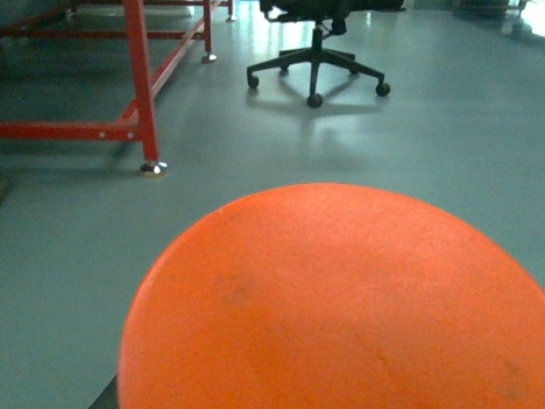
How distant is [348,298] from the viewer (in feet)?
0.230

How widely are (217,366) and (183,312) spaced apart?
0.035ft

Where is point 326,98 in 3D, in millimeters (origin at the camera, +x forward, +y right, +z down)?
(2072, 235, -468)

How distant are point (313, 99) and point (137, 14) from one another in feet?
3.027

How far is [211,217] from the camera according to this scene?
8.6 cm

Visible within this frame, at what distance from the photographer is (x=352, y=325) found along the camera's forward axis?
0.219 feet

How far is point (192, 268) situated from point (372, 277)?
0.093 ft

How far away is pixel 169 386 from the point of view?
0.206 ft

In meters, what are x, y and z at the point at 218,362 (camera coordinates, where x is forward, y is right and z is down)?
(0.064, -0.007, 0.022)

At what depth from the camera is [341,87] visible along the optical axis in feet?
7.221

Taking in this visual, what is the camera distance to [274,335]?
6.6cm

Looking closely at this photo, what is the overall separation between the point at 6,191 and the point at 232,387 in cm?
142.0

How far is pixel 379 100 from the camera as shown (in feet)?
6.752

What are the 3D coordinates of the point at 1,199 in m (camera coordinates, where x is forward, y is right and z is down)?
(1.242, -0.732, -0.013)

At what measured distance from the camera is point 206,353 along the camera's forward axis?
65 millimetres

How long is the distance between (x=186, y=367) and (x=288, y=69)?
8.226 ft

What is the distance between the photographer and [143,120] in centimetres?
130.8

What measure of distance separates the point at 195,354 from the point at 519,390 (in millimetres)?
44
